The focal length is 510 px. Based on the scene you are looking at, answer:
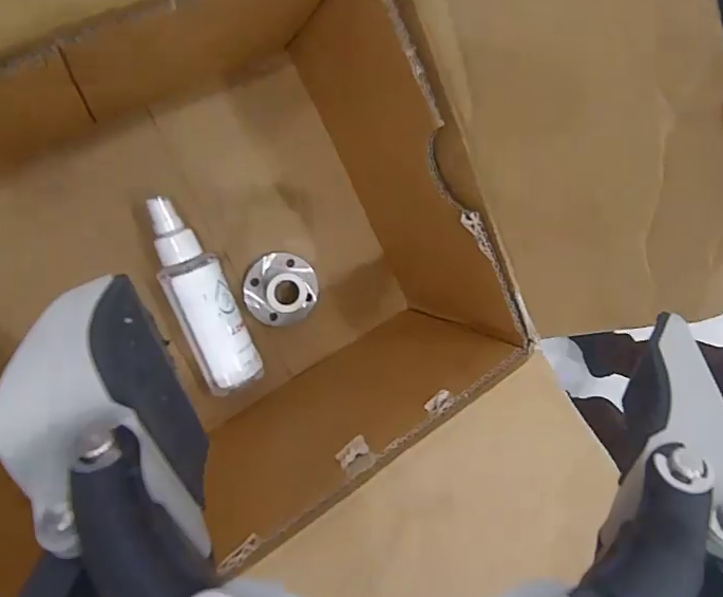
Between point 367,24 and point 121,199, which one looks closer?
point 367,24

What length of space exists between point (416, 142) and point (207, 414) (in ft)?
0.715

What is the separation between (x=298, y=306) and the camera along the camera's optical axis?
326mm

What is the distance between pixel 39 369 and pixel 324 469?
0.181 m

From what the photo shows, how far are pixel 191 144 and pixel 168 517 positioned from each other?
26.5 cm

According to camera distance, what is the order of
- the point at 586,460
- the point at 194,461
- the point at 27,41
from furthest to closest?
the point at 586,460 → the point at 27,41 → the point at 194,461

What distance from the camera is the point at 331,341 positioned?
360 millimetres

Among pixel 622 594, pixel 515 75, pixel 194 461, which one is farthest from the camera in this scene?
pixel 515 75

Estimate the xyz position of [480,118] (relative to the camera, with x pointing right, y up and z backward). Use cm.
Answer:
(5.6, 8.4, -23.0)

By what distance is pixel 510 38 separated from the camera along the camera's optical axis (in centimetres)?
20.6

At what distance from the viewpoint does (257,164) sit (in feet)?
1.054

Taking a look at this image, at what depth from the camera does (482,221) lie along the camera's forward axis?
25.0 centimetres

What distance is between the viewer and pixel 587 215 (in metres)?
0.227

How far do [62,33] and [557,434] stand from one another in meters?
0.276

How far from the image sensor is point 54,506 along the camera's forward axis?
88 mm

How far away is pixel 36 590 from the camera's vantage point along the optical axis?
80 millimetres

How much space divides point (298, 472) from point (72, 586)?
0.617ft

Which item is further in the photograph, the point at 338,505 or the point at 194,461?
the point at 338,505

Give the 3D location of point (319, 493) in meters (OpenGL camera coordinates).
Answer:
(-0.020, -0.092, -0.239)

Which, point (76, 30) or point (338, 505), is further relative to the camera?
point (338, 505)

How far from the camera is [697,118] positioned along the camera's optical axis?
183 mm

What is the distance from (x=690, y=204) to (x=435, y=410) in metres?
0.152

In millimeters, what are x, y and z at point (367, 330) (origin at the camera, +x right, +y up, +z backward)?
(5, -23, -369)
